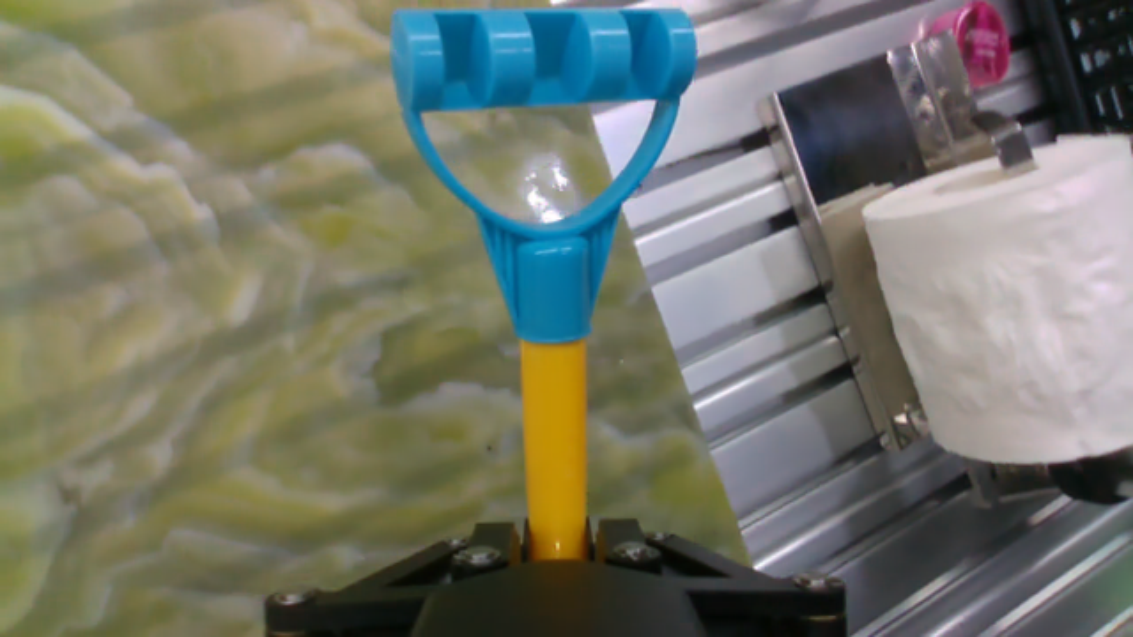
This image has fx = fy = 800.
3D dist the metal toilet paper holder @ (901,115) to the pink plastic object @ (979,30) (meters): 0.059
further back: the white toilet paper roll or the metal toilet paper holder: metal toilet paper holder
